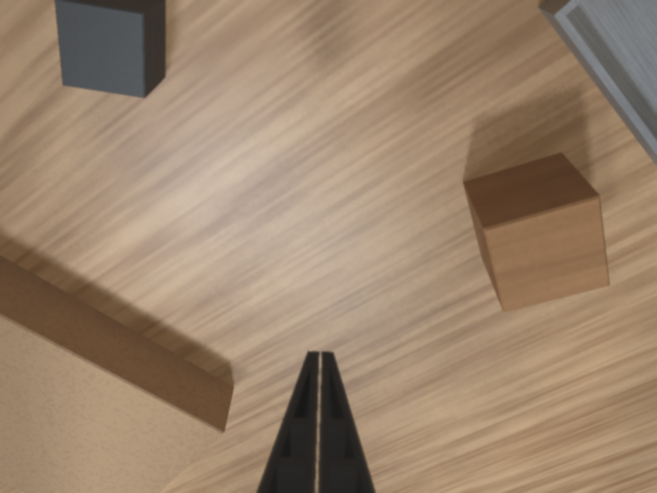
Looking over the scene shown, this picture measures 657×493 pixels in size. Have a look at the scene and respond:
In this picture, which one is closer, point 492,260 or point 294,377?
point 492,260

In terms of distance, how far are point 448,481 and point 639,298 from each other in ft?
0.518

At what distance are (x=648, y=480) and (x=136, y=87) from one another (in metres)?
0.354

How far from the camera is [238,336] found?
0.281 metres

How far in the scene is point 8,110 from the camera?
0.221m

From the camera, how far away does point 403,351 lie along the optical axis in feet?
0.933

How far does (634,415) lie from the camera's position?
306 millimetres

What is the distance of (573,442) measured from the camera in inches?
12.54

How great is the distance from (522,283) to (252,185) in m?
0.116

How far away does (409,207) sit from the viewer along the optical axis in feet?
0.791

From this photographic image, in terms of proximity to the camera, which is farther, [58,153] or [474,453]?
[474,453]

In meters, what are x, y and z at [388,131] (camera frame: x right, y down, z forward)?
(0.024, -0.046, 0.223)

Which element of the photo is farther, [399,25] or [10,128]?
[10,128]

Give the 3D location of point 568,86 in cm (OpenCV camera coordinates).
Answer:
(9.1, -6.1, 21.3)

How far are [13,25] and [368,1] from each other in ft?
0.424

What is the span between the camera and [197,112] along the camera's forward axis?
220mm

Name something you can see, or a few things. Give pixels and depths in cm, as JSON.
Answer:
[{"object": "cube", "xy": [539, 231], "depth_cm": 20.0}, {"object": "block", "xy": [112, 44], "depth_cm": 18.0}]

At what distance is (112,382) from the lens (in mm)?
255
